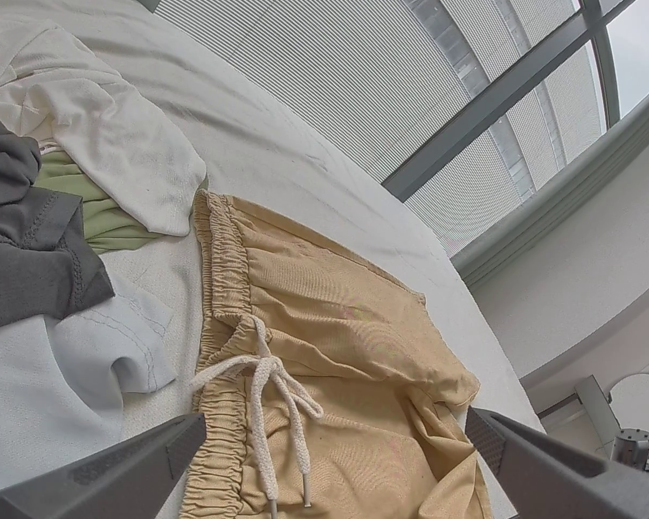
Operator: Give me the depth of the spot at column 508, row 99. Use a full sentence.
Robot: In camera coordinates, the spot at column 508, row 99 has a depth of 110.8 cm.
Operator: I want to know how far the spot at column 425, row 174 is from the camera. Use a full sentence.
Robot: In camera coordinates, the spot at column 425, row 174 has a depth of 134.9 cm.
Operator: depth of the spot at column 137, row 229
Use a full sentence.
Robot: The spot at column 137, row 229 has a depth from the camera of 19.3 cm.
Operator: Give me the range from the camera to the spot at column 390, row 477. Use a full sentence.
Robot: The spot at column 390, row 477 is at a depth of 20.5 cm.
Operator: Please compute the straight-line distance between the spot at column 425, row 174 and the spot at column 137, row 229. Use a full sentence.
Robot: The distance separating the spot at column 425, row 174 and the spot at column 137, row 229 is roughly 139.0 cm.
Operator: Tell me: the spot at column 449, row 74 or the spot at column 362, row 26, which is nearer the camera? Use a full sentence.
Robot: Between the spot at column 362, row 26 and the spot at column 449, row 74, the nearer to the camera turns out to be the spot at column 362, row 26.
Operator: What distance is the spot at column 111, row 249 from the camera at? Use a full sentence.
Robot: The distance from the camera to the spot at column 111, row 249 comes out to 17.2 cm.
